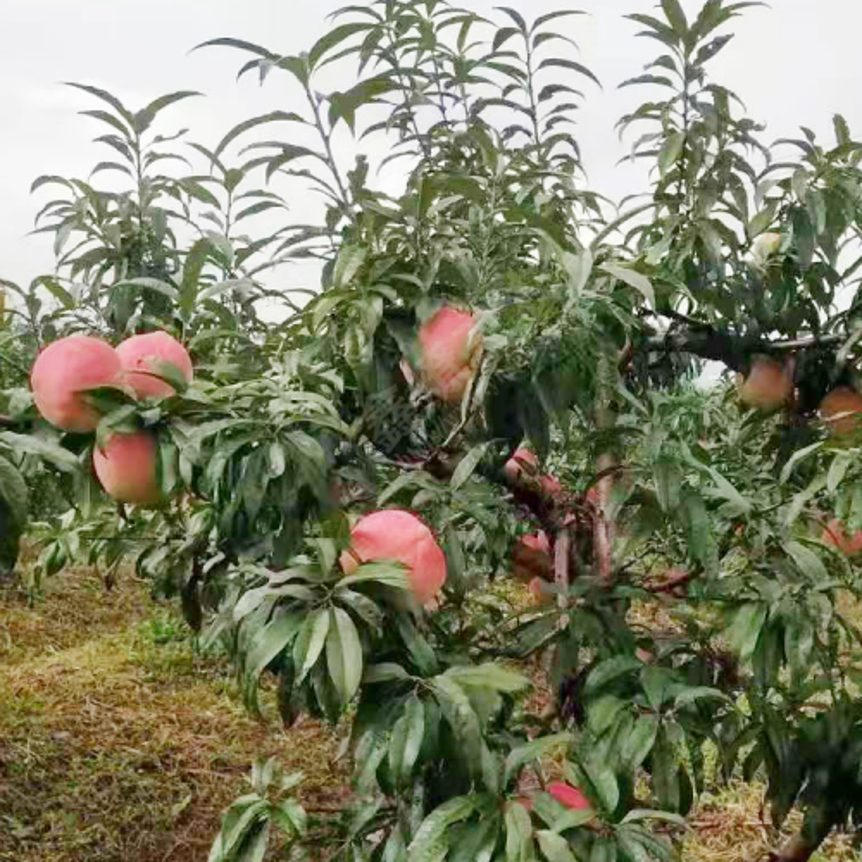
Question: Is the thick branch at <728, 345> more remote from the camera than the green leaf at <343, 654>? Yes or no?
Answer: yes

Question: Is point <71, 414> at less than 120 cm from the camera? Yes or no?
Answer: no

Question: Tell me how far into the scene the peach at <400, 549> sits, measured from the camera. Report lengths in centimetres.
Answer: 156.4 cm

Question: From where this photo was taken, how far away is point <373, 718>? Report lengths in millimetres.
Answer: 1483 mm

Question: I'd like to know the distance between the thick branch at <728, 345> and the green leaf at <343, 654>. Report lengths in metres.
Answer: 0.813 m

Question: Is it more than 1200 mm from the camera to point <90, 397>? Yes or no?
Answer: yes

